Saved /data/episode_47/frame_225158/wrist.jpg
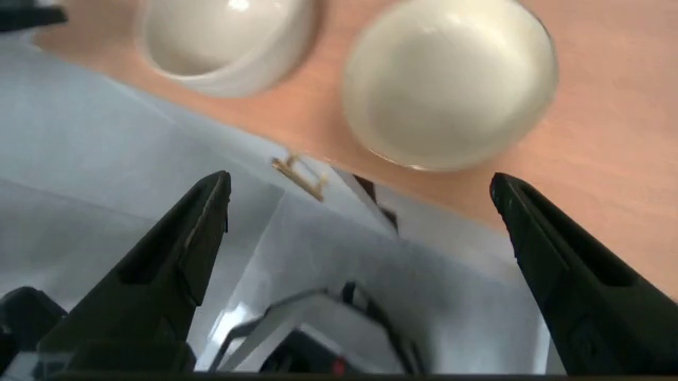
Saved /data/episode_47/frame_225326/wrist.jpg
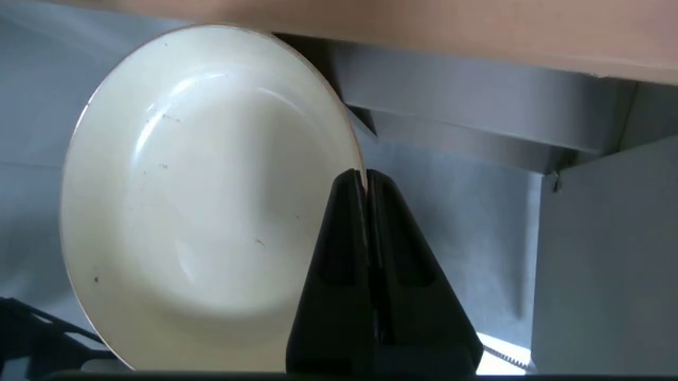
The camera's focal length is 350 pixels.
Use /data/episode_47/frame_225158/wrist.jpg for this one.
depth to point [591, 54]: 10 inches.
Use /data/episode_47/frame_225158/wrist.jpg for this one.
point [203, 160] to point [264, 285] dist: 21 inches.
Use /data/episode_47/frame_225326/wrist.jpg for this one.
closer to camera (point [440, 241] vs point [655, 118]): Point [655, 118].
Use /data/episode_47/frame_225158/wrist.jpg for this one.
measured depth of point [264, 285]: 45 inches.
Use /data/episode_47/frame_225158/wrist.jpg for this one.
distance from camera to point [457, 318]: 36 inches.
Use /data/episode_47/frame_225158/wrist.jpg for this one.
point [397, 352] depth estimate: 29 inches.
